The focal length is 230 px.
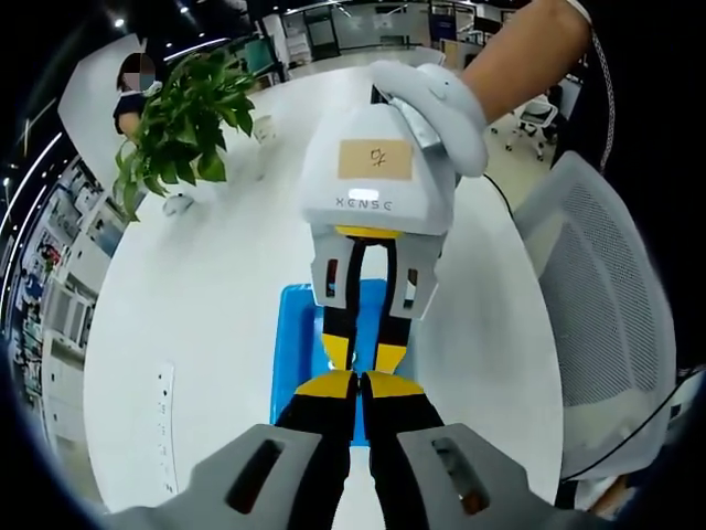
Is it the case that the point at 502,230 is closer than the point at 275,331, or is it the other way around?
the point at 275,331

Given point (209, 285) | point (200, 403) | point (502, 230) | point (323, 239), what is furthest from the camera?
point (209, 285)

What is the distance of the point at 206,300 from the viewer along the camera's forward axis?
328 millimetres

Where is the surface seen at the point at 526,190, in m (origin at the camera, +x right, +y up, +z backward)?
(1.218, 0.543, -1.296)

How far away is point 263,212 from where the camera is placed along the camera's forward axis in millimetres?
412

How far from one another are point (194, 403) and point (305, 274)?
0.887 ft

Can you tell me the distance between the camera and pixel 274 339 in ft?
0.920

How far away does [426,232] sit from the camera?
82 millimetres

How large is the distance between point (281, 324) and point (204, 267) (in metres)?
0.250

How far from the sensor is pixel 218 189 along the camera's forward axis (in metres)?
0.499

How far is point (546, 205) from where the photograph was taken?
10.25 inches

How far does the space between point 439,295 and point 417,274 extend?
0.149 metres

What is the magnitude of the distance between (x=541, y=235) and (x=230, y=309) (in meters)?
0.506

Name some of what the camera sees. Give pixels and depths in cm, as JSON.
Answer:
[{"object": "container", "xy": [290, 363], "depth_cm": 23.5}]

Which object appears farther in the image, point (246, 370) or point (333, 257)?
point (246, 370)

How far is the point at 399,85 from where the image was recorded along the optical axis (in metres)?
0.065

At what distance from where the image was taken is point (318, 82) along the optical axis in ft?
3.087

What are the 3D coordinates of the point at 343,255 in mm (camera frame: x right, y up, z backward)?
(-9, 7, -153)
